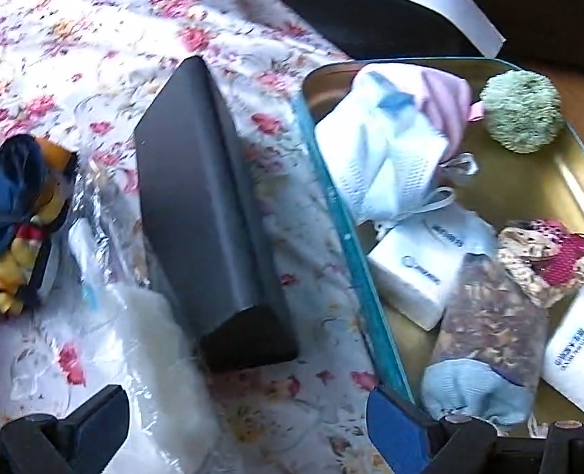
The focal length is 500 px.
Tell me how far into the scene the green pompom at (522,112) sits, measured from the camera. 31.5cm
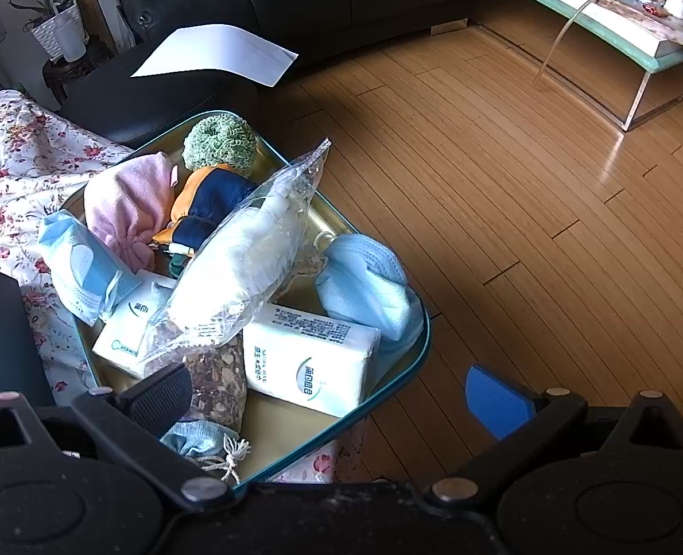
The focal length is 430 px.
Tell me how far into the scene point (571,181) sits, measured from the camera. 80.1cm
